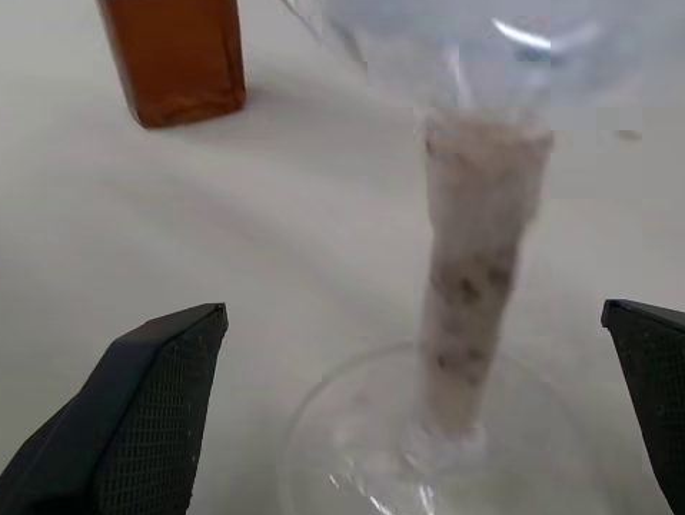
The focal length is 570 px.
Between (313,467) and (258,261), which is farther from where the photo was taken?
(258,261)

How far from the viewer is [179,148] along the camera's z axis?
26.0 centimetres

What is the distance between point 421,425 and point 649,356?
2.19 inches

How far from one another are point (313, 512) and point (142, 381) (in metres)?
0.06

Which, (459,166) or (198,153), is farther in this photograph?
(198,153)

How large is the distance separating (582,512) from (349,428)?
0.168ft

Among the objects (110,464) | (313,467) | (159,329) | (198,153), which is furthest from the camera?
(198,153)

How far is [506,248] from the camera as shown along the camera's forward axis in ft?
0.29

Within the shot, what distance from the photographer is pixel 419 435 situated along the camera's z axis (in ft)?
0.41

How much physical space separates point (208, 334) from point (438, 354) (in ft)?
0.15

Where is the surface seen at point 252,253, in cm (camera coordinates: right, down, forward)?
(-2.9, -0.1, 18.6)

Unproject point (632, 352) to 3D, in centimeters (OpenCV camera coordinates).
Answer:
(4.8, 1.6, 9.1)

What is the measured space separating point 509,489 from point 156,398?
7.9cm

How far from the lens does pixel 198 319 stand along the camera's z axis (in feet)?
0.29

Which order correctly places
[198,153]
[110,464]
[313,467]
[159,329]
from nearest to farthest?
[110,464], [159,329], [313,467], [198,153]

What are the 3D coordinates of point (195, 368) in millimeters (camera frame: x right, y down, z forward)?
(-22, 17, 85)

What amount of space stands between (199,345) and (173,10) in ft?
0.69

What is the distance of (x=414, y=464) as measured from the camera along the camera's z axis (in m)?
0.12

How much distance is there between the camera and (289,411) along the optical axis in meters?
0.13

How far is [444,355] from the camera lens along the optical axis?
4.47 inches

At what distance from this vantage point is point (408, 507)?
115mm

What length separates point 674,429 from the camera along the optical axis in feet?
0.26

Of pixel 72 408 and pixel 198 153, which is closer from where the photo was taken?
pixel 72 408
